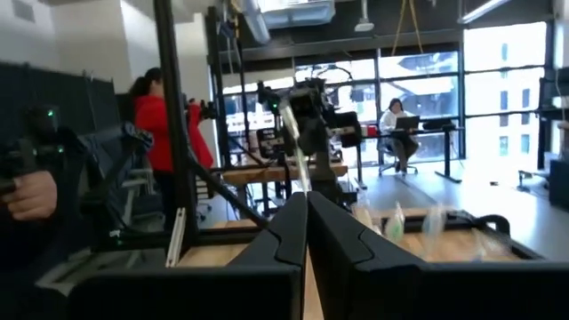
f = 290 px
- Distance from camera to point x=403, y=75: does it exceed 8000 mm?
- No.
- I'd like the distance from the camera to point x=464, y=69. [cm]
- 418.4 cm.
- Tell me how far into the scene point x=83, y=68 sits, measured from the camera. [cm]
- 329.6 cm.
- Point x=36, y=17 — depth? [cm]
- 297.1 cm.
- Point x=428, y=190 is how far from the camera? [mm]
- 3521 mm.
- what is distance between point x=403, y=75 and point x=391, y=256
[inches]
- 186.9 in.
